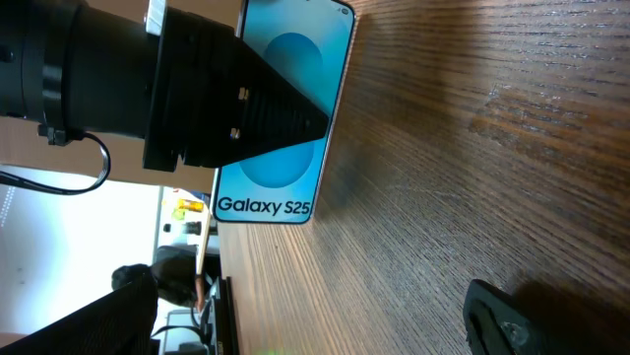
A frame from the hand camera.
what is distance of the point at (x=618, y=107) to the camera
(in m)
0.075
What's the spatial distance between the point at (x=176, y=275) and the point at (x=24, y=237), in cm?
164.8
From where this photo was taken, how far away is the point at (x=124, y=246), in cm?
293.0
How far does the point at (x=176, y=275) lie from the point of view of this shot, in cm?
230.2
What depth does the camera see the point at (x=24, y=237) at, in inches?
109.9
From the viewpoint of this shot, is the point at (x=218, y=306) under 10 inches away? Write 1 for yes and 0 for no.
0
